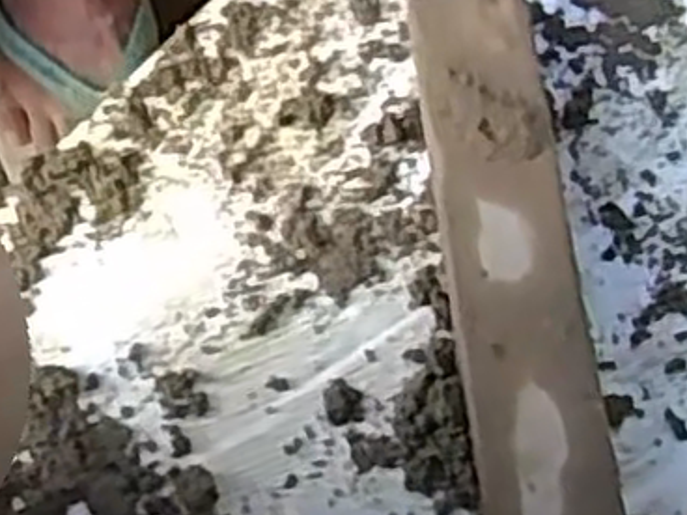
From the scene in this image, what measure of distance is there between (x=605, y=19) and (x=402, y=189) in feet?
0.448

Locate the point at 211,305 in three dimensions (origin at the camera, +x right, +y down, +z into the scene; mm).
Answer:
(-60, 22, 596)

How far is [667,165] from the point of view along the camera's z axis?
1.939 feet

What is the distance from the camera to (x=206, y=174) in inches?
24.49

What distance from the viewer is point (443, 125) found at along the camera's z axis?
0.576m

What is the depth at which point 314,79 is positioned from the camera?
63.5 centimetres

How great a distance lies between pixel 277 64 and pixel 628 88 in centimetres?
17.4

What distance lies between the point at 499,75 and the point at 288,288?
0.455 feet

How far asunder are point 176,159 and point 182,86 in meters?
0.039

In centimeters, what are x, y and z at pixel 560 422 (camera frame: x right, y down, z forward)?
(9.0, 6.9, 51.7)

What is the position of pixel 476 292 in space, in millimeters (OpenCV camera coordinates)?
(58, 15, 543)

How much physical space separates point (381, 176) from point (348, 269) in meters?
0.049

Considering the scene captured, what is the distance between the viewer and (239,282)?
599mm

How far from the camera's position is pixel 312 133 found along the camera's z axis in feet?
2.044

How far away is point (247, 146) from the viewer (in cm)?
62.6

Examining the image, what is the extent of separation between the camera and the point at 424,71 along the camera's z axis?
23.29 inches

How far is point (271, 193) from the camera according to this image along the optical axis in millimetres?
613
